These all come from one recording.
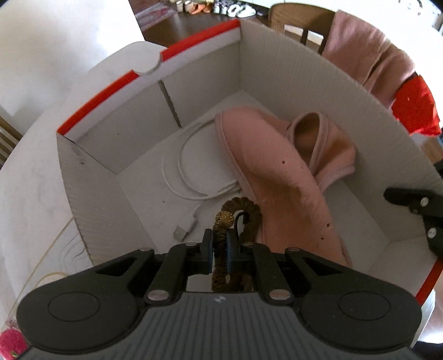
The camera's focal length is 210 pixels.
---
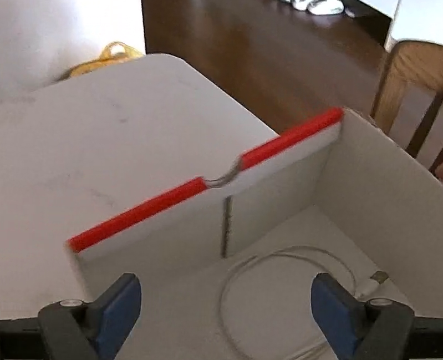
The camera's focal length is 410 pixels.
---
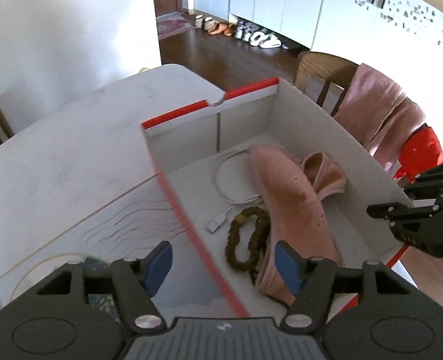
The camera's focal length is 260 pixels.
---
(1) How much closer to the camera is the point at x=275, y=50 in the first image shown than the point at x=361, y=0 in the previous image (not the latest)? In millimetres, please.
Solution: 1807 millimeters.
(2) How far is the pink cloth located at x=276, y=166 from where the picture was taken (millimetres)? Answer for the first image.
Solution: Approx. 147 millimeters.
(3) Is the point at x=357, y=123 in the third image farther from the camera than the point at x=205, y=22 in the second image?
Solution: No.
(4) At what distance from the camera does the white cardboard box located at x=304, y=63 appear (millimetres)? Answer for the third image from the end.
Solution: Approx. 141 millimeters.
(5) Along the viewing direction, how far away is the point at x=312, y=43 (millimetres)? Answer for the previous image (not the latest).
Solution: Approx. 1930 millimeters.
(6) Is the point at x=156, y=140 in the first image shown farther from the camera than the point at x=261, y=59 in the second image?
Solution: No.
